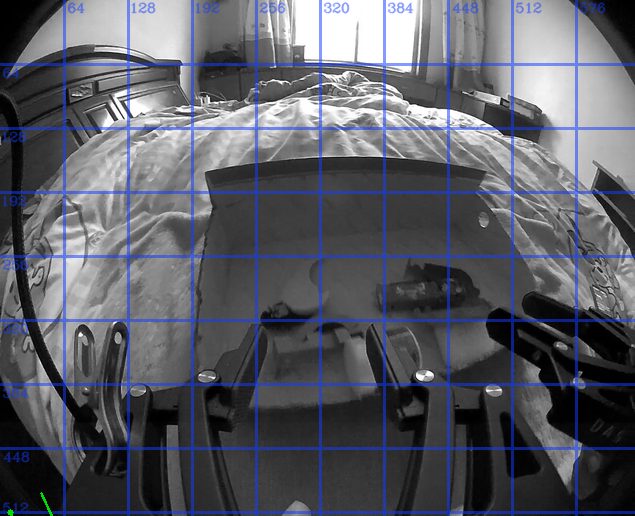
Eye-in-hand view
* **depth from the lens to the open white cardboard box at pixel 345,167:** 19.2 cm.
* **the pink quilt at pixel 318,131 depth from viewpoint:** 40.4 cm.
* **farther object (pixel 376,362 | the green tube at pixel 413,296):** The green tube at pixel 413,296.
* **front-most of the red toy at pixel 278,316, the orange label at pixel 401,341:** The orange label.
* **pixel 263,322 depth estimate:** 17.8 cm.
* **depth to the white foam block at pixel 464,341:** 16.1 cm.
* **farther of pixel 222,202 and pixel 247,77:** Pixel 247,77.
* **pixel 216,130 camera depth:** 40.6 cm.
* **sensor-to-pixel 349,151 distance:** 37.6 cm.
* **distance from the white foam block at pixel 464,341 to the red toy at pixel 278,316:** 14.8 cm.
